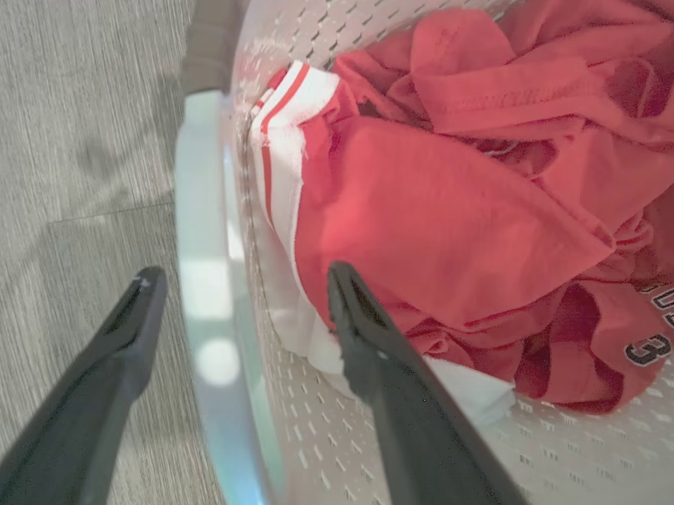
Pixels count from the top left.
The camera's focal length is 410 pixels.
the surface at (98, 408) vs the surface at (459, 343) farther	The surface at (459, 343)
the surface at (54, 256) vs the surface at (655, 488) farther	The surface at (54, 256)
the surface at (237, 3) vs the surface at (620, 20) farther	The surface at (620, 20)
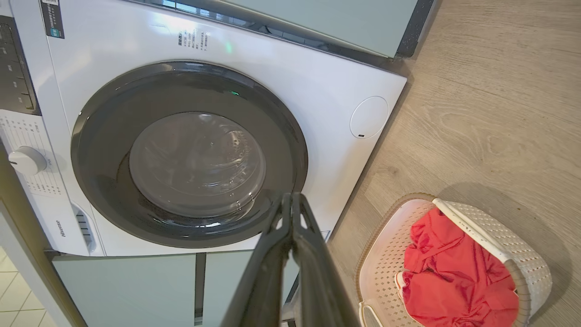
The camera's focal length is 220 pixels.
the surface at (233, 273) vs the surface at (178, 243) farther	The surface at (233, 273)
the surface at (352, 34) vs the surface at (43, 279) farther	The surface at (43, 279)
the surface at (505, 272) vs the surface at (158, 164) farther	The surface at (158, 164)
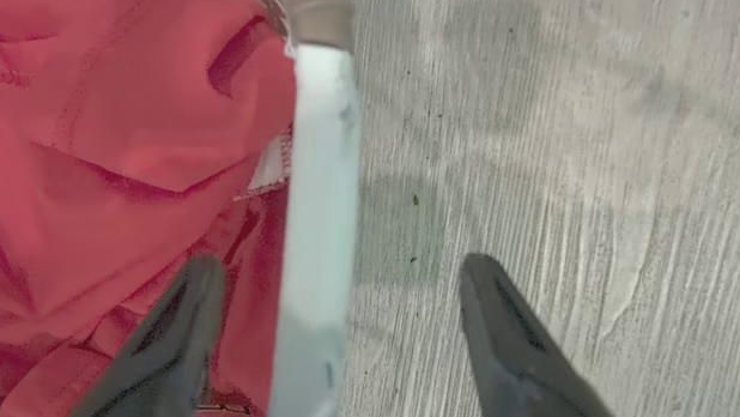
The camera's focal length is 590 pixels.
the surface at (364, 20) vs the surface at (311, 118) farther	The surface at (364, 20)
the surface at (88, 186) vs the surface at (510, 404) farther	The surface at (88, 186)
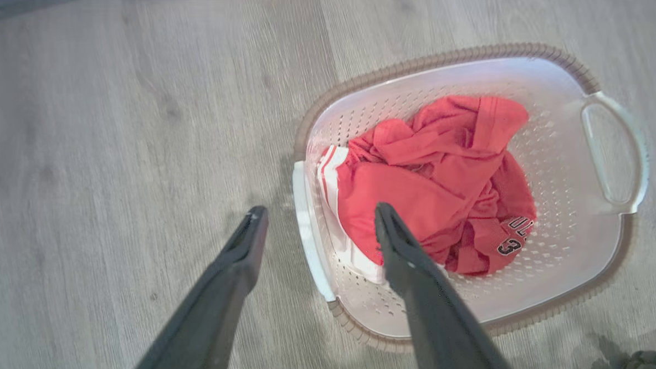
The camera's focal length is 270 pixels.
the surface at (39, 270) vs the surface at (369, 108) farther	The surface at (39, 270)
